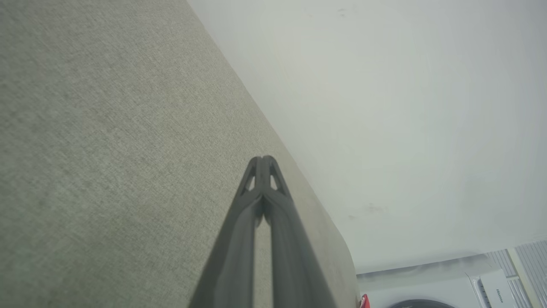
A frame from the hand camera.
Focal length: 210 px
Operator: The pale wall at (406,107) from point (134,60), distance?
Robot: My estimate is 67.7 cm.
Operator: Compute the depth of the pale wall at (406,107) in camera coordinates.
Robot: The depth is 61.6 cm.
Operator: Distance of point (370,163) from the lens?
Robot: Somewhere near 74.3 cm.
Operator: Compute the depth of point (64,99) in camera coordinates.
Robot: I'd estimate 13.6 cm.
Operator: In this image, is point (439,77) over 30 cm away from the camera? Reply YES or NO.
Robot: YES
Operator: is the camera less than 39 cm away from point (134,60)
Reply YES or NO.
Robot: YES
